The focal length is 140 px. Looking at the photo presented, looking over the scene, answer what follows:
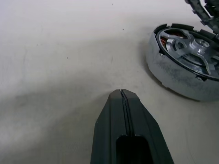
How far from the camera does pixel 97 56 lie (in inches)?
5.31

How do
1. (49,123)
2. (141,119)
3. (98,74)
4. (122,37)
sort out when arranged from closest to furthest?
(141,119) → (49,123) → (98,74) → (122,37)

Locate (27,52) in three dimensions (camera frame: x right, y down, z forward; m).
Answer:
(-0.077, -0.028, 0.125)

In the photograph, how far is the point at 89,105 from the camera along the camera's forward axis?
9.6 centimetres

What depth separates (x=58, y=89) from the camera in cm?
10.3

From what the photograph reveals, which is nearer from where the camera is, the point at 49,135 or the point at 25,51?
the point at 49,135

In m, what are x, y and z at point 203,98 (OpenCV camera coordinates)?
(0.076, 0.013, 0.108)

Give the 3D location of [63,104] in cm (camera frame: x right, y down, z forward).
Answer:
(-3.3, 1.6, 9.6)

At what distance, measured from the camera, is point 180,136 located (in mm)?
92

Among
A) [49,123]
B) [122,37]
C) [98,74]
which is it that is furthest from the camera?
[122,37]

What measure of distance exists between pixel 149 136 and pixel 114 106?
0.023m

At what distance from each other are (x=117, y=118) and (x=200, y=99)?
0.084 m

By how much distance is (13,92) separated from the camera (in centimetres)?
9.7

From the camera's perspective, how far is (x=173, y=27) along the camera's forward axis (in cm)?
14.0

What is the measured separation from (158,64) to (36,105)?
0.327ft

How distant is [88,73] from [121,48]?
2.15 inches

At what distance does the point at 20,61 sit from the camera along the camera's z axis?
11.5 cm

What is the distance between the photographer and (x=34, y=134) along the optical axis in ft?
0.265

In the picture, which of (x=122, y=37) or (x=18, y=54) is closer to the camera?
(x=18, y=54)

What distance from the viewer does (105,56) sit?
13.7 centimetres

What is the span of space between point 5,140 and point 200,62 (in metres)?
0.146

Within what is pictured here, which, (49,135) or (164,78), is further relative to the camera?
(164,78)

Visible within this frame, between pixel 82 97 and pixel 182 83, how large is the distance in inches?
3.08
